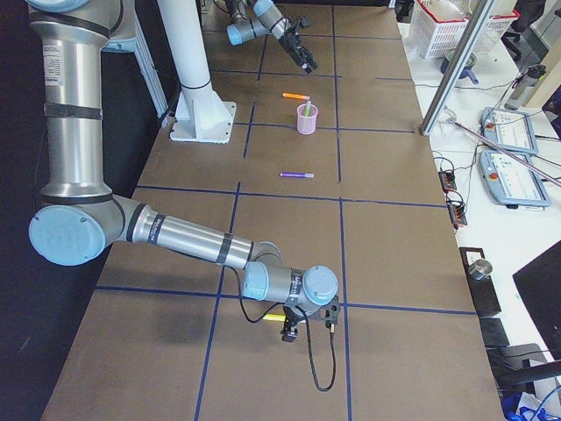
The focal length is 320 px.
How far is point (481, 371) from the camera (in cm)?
90.0
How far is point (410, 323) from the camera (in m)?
0.97
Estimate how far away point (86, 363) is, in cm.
91.3
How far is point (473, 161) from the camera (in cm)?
148.4
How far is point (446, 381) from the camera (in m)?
0.88
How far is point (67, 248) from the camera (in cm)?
57.2
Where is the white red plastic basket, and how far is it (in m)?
(438, 27), 1.801 m
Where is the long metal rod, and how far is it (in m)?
(464, 128), 1.591 m
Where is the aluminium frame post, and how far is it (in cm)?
(478, 17), 102.8 cm
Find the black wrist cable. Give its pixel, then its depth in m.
(242, 310), 1.000 m
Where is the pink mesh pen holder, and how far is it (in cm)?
(306, 119), 140.8 cm
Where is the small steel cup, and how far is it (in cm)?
(479, 270), 107.8 cm
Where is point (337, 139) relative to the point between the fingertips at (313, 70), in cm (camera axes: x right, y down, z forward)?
12.3, 24.2, 14.4
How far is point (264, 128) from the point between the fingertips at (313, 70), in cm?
32.7
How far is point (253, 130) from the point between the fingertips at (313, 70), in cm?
36.0
